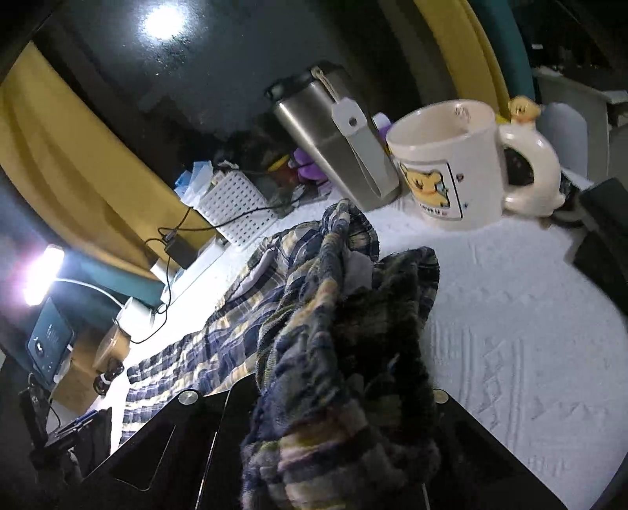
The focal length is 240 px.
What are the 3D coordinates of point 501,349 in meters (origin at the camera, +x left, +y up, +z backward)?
(-0.109, -0.047, -0.102)

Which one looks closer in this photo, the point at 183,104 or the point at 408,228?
the point at 408,228

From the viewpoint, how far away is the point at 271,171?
427 mm

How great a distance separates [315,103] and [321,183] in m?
0.184

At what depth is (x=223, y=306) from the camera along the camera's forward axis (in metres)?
0.208

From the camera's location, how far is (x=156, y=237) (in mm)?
449

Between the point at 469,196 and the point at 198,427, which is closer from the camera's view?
the point at 198,427

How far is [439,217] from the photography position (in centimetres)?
17.7

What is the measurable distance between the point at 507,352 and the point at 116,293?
2.247 feet

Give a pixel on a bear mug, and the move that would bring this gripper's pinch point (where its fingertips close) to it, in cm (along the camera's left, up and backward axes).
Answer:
[450, 168], offset (-9.2, 10.4, -0.4)

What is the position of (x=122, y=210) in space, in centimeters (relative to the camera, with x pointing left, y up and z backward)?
(39.9, 12.1, -38.1)

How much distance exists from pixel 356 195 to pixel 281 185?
0.694ft

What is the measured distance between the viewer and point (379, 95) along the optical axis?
1.386 feet

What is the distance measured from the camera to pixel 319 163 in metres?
0.241

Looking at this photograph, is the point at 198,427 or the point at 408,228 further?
the point at 408,228

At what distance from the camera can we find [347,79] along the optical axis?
167mm

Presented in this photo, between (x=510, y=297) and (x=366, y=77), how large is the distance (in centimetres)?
51.6

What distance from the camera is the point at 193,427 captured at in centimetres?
5.8
